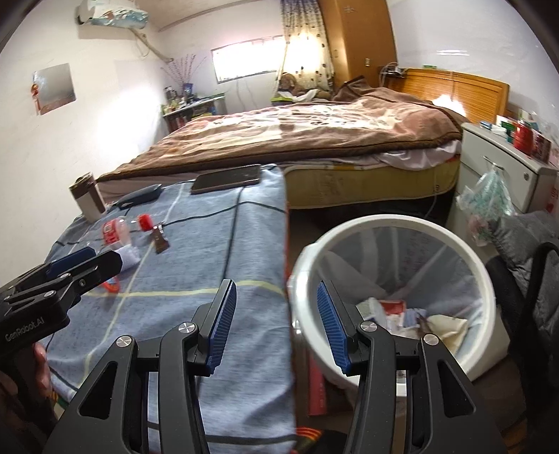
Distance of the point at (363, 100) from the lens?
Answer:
59.9 inches
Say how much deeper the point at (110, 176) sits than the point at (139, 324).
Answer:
21.5 inches
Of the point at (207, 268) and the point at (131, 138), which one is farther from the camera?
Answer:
The point at (131, 138)
